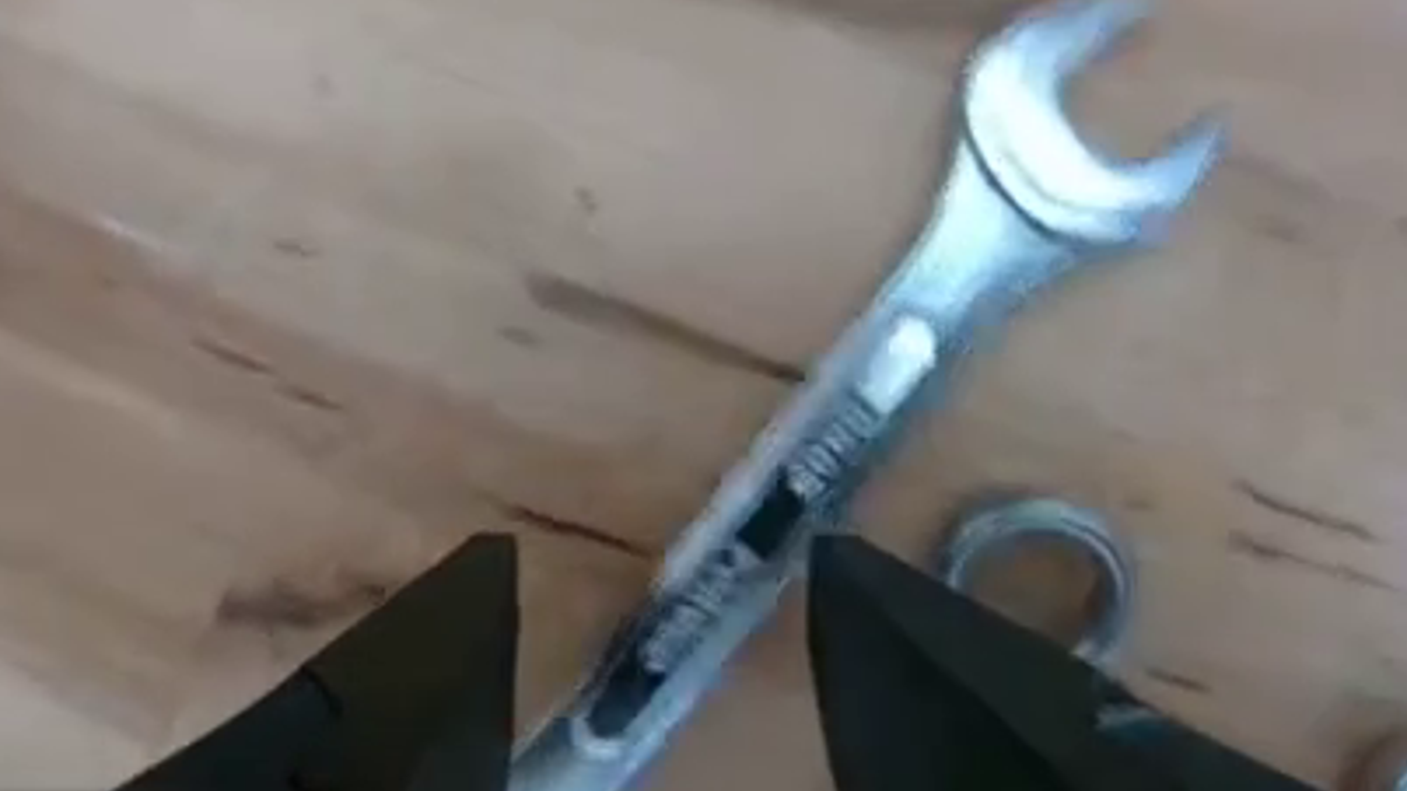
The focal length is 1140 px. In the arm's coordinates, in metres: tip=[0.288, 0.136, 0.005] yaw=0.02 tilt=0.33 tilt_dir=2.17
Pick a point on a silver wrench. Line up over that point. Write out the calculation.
Silver wrench: pixel (1048, 204)
Going straight down, the gripper lands at: (675, 540)
Offset right in the image ≈ 0.037 m
Offset up in the image ≈ 0.034 m
Image right, in the arm's axes = (cos(yaw), sin(yaw)) = (cos(0.02), sin(0.02)) = (1.000, 0.020)
Image up, in the arm's axes = (-sin(yaw), cos(yaw)) = (-0.020, 1.000)
Move = offset right · image right + offset up · image up = 0.037 · (1.000, 0.020) + 0.034 · (-0.020, 1.000) = (0.036, 0.035) m
Target = tip + move = (0.288, 0.136) + (0.036, 0.035) = (0.324, 0.171) m
Length of the move = √(0.036² + 0.035²) = 0.050 m
Lined up before the move (within 0.02 m)? 0.050 ≥ 0.02, so no
